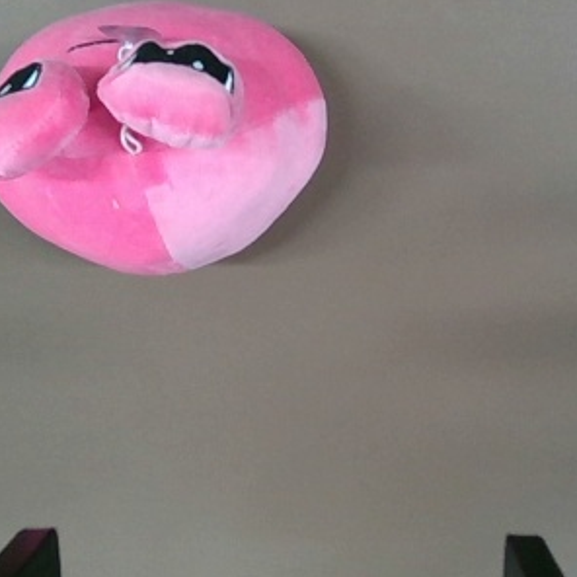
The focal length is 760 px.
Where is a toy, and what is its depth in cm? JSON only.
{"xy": [147, 135], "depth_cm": 30.6}
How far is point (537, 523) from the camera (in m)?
0.580
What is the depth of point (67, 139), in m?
0.301
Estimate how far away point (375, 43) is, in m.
0.475
